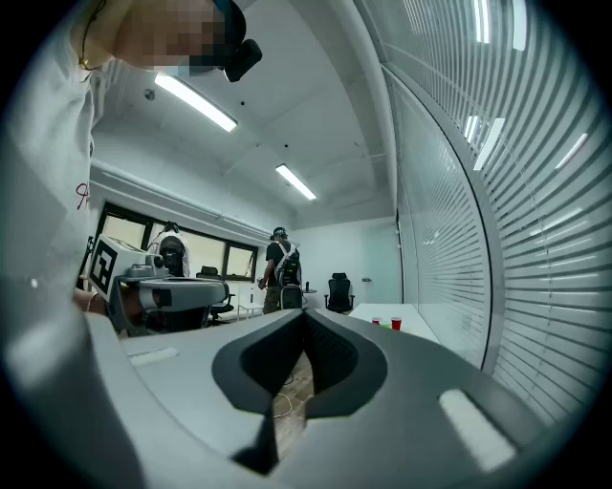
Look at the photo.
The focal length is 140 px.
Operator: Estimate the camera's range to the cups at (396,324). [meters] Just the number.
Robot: 0.73
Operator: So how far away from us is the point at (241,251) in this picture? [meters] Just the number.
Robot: 3.83
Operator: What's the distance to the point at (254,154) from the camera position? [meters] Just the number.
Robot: 2.80
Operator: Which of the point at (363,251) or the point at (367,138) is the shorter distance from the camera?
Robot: point at (367,138)
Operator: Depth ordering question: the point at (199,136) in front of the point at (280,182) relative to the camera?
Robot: Yes
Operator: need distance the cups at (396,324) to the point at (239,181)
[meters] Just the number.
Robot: 3.99
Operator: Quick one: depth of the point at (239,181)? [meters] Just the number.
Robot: 3.38
